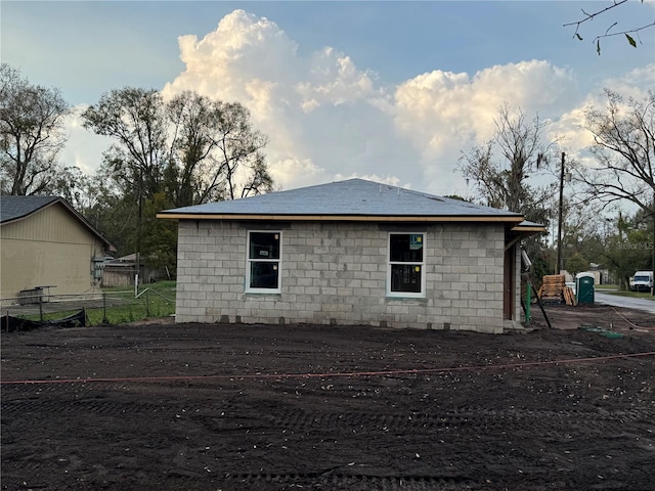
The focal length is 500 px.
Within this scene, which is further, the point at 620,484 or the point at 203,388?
the point at 203,388

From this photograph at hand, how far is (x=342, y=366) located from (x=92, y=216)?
55456 millimetres

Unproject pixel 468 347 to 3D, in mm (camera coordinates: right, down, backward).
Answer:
(2664, 1928, -9398)

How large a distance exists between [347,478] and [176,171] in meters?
40.7

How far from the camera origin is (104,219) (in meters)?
54.0

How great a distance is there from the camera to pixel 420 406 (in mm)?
5707

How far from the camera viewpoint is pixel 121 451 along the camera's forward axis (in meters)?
4.25

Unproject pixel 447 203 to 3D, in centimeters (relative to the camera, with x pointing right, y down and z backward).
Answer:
(299, -105, -1233)

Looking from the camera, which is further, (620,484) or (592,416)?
(592,416)

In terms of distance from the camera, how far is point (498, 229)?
1091cm

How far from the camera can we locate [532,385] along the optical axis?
685 centimetres

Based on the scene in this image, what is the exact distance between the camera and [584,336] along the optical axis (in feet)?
37.8

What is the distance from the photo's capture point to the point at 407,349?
910 centimetres

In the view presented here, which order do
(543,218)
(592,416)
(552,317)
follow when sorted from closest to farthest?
1. (592,416)
2. (552,317)
3. (543,218)

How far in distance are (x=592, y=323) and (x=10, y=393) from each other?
14.9 meters

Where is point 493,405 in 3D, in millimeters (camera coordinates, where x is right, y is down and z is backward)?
(1959, 1887, -5848)

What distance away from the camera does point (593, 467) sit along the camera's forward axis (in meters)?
4.10

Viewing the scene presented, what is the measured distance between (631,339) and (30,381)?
1196 cm

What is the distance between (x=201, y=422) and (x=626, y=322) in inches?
598

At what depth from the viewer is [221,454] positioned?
4227 mm

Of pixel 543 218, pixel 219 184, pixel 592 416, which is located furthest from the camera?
pixel 219 184

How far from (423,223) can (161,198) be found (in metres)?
30.0

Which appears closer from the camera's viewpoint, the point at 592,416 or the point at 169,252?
the point at 592,416
